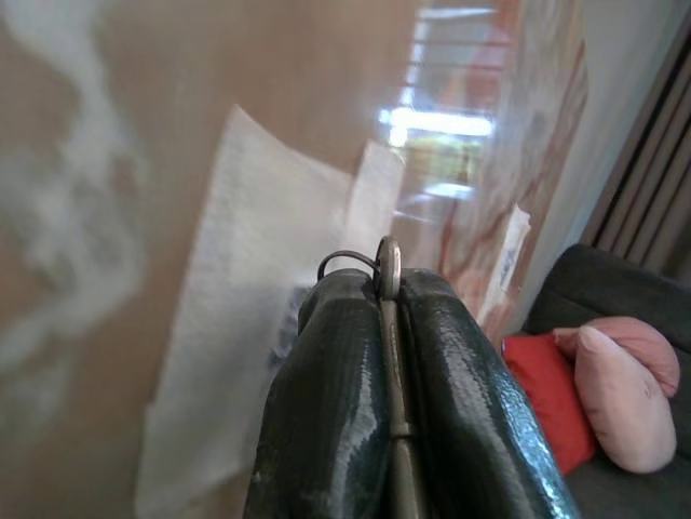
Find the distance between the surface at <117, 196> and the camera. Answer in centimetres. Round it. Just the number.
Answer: 7
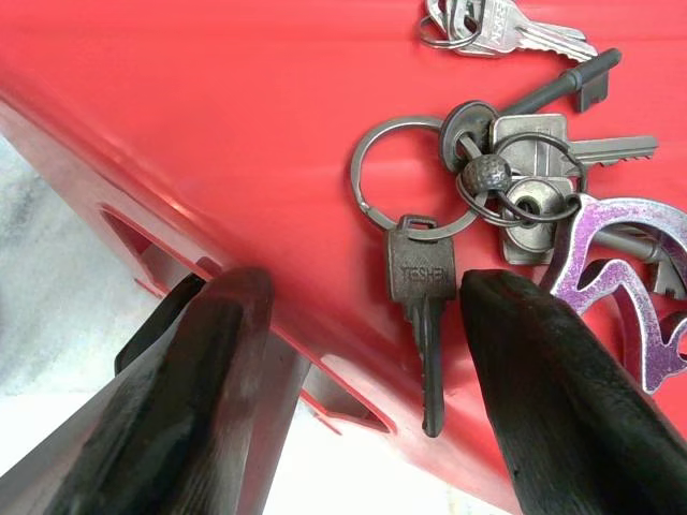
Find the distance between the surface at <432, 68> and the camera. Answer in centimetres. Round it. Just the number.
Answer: 12
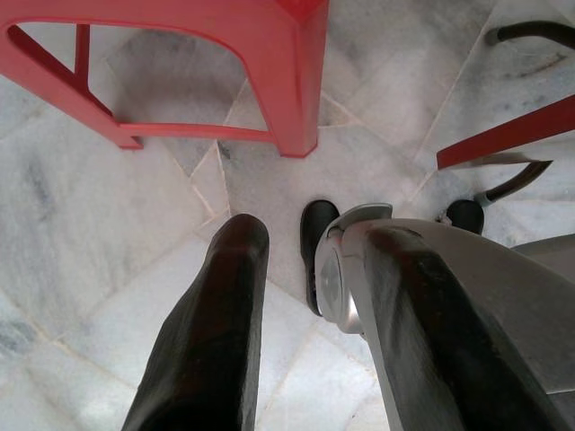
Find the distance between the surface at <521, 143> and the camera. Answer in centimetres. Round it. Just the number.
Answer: 26
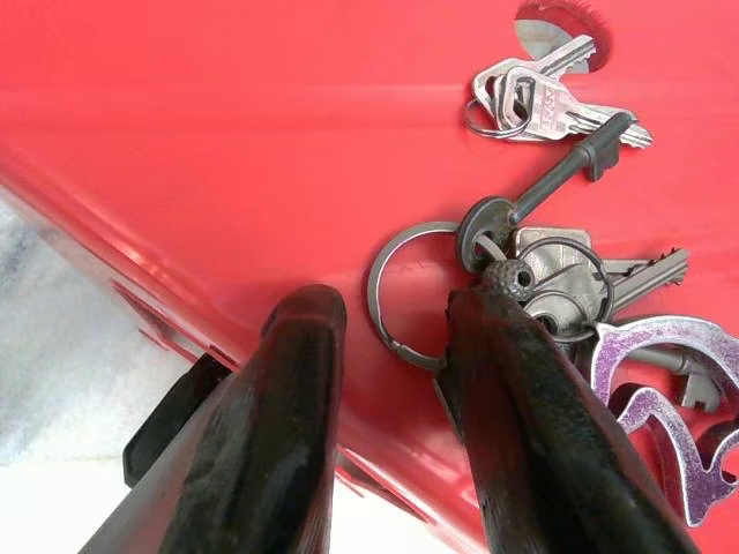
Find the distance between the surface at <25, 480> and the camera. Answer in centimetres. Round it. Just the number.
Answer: 46
